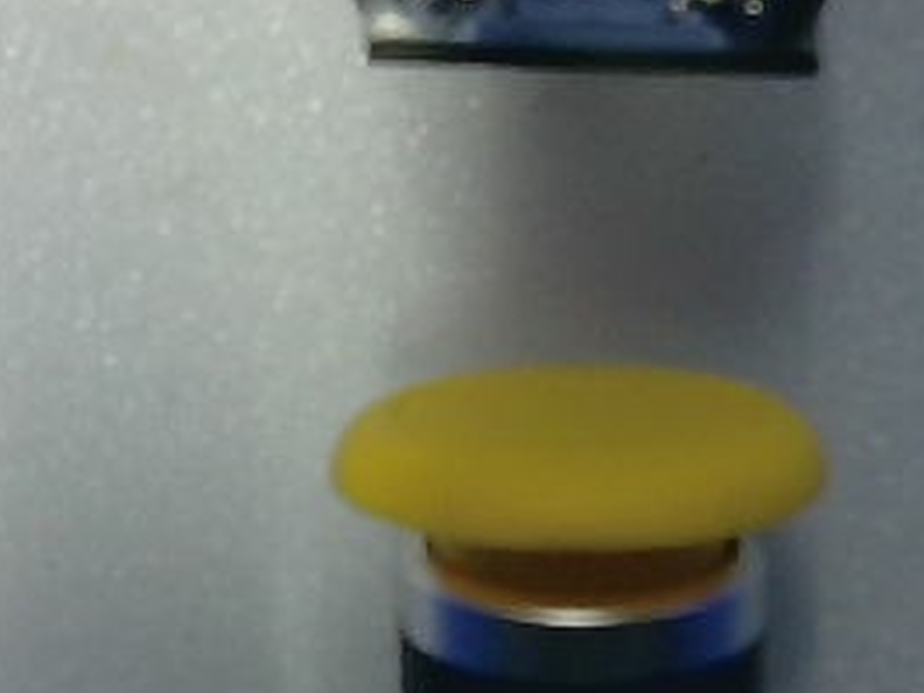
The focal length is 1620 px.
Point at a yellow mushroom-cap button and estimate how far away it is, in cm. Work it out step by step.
Position in the image: (544, 456)
Edges: (337, 458), (824, 458)
Size in the image = 824 - 337 = 487 px
True size ~ 4.2 cm
Depth = focal length * true size / size in the image = 1620 * 4.2 / 487 = 14.0 cm
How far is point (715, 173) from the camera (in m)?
0.15
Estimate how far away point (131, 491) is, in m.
0.15
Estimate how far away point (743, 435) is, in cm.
13.7
